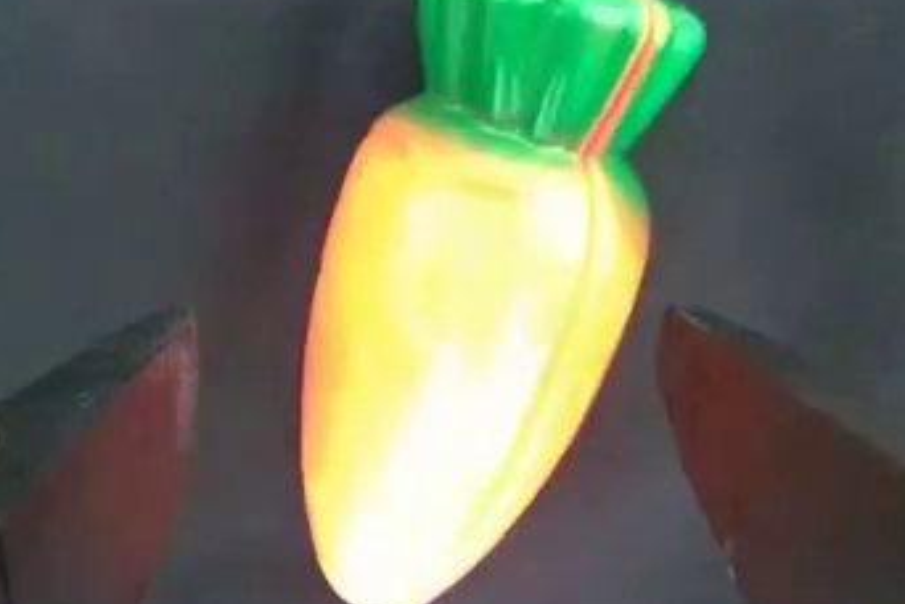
What's the camera depth reading for the orange carrot at column 480, row 292 in inches? about 4 inches
